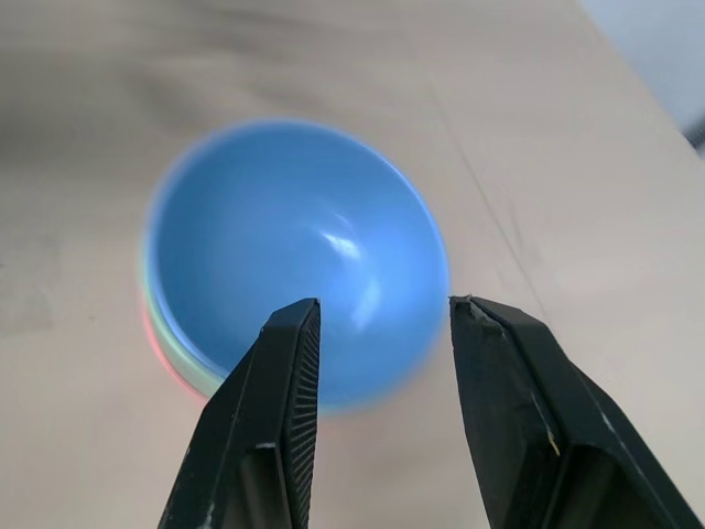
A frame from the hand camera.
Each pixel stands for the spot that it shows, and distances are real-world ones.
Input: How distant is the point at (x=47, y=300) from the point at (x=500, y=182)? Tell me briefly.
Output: Straight line: 0.37 m.
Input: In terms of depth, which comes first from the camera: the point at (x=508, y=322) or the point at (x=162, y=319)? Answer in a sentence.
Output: The nearer one is the point at (x=508, y=322).
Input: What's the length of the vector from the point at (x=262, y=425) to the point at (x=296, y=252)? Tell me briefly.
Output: Roughly 0.18 m.
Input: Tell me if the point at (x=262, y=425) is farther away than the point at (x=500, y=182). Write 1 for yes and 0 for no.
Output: 0
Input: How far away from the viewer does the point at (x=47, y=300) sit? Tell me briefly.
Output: Looks like 0.24 m.
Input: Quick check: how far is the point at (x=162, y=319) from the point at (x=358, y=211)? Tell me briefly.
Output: Just about 0.12 m.
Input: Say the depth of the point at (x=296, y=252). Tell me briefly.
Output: 0.24 m from the camera.
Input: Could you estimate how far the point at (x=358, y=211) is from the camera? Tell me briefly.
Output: 0.25 m, roughly.
